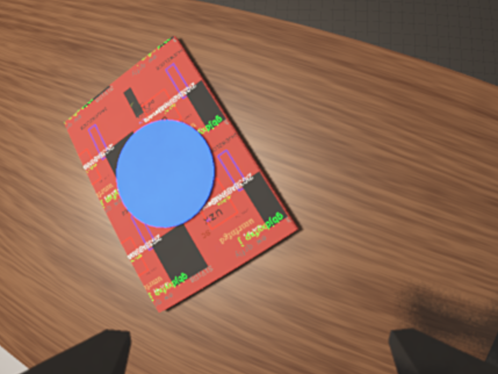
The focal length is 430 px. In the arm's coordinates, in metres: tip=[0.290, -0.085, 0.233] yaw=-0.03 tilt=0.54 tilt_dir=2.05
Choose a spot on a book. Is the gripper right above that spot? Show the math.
Book: at (235, 195)
Where the gripper would land: (318, 267)
Gap right in the picture ≈ -0.066 m
Gap up in the picture ≈ 0.056 m
Picture right, in the arm's axes = (cos(yaw), sin(yaw)) = (cos(-0.03), sin(-0.03)) = (1.000, -0.030)
Picture up, in the arm's axes = (-sin(yaw), cos(yaw)) = (0.030, 1.000)
Move = gap right × picture right + gap up × picture up = -0.066 × (1.000, -0.030) + 0.056 × (0.030, 1.000) = (-0.064, 0.058) m
New position = tip + move = (0.290, -0.085) + (-0.064, 0.058) = (0.226, -0.027) m
Length of the move = √((-0.064)² + 0.058²) = 0.086 m
Lined up (within 0.02 m)? 0.086 ≥ 0.02, so no
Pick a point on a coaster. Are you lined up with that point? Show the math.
Coaster: at (165, 173)
Where the gripper would land: (318, 267)
Gap right in the picture ≈ -0.124 m
Gap up in the picture ≈ 0.073 m
Picture right, in the arm's axes = (cos(yaw), sin(yaw)) = (cos(-0.03), sin(-0.03)) = (1.000, -0.030)
Picture up, in the arm's axes = (-sin(yaw), cos(yaw)) = (0.030, 1.000)
Move = gap right × picture right + gap up × picture up = -0.124 × (1.000, -0.030) + 0.073 × (0.030, 1.000) = (-0.122, 0.077) m
New position = tip + move = (0.290, -0.085) + (-0.122, 0.077) = (0.168, -0.008) m
Length of the move = √((-0.122)² + 0.077²) = 0.144 m
Lined up (within 0.02 m)? 0.144 ≥ 0.02, so no
